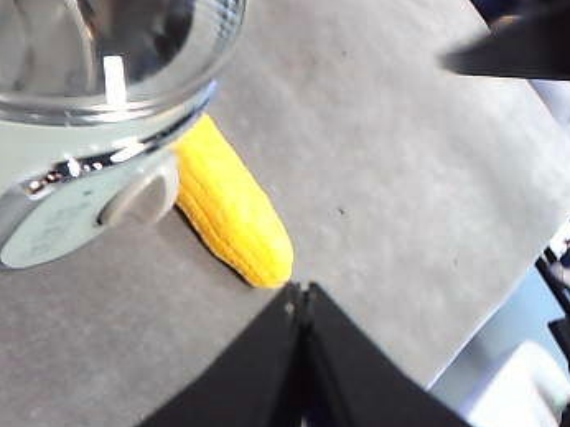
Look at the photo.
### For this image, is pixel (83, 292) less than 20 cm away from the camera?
no

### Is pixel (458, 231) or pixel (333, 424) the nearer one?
pixel (333, 424)

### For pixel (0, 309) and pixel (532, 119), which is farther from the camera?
pixel (532, 119)

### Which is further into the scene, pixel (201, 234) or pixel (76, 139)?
pixel (201, 234)

